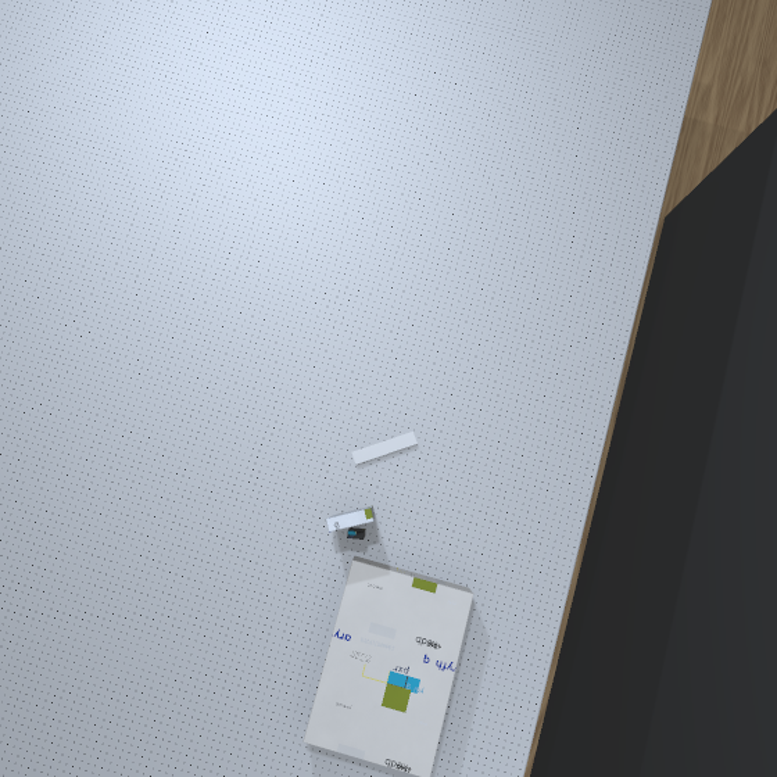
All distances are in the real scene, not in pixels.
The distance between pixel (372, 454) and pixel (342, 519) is 5 inches.
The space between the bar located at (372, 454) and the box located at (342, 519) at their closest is 2 inches.
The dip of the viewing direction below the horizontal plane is 81 deg.
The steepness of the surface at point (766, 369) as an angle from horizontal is 90 deg.
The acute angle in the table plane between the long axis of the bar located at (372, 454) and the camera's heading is 71 deg.
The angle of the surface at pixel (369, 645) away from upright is 90 deg.
